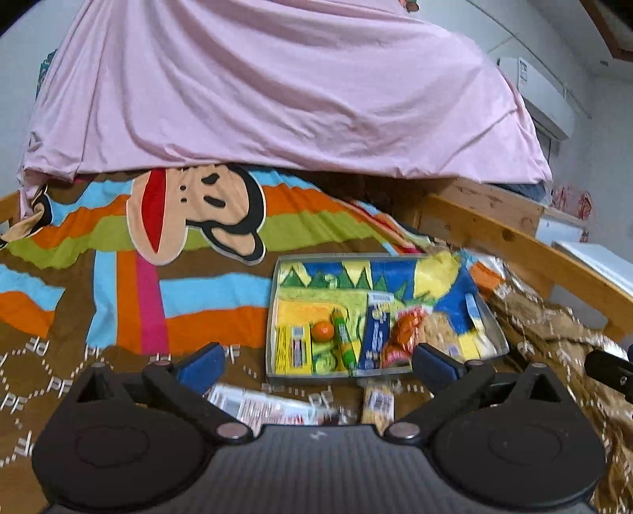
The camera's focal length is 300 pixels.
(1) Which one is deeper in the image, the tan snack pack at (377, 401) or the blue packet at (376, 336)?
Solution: the blue packet
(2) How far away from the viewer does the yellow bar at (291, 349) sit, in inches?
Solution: 15.9 in
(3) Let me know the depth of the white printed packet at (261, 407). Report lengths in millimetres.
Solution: 321 mm
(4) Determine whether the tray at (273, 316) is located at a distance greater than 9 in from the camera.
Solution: yep
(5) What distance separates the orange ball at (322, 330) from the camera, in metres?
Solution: 0.423 m
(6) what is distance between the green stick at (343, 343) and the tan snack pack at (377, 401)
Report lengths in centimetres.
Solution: 9.5 cm
